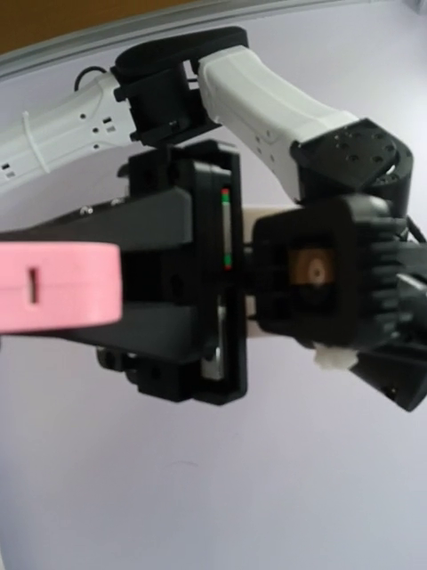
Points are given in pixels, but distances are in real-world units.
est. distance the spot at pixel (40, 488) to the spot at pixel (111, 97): 22 in
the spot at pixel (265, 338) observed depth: 23 in
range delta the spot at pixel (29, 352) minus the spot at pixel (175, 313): 19 in
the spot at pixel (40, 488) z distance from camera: 24 in
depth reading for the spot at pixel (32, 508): 24 in
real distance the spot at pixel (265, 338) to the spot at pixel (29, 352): 13 in
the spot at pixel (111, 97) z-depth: 15 in
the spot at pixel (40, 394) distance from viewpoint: 24 in
